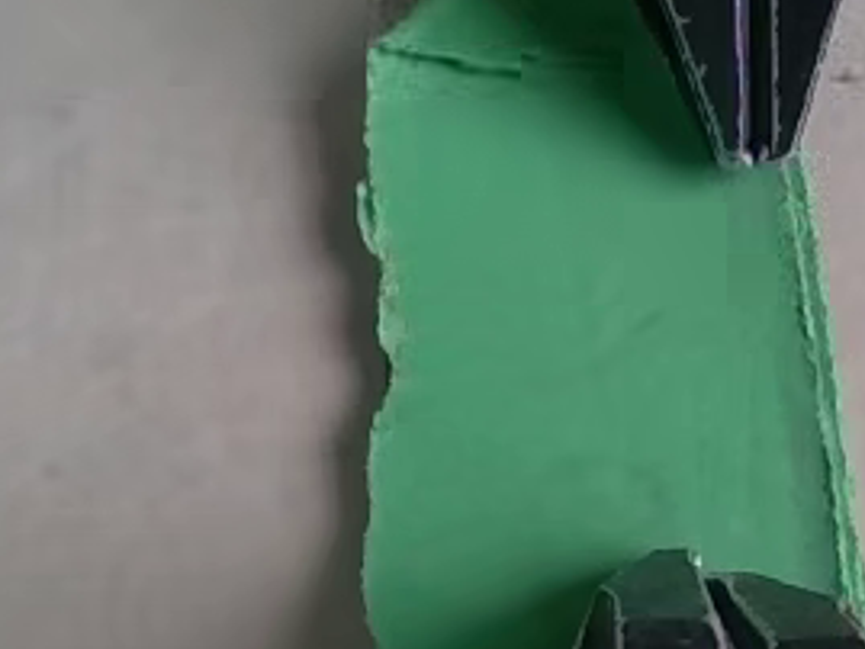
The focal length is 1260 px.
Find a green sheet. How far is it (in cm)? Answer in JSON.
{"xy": [606, 332], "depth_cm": 10.9}
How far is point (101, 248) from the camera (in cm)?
10.9
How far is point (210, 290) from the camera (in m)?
0.11
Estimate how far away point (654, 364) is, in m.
0.11
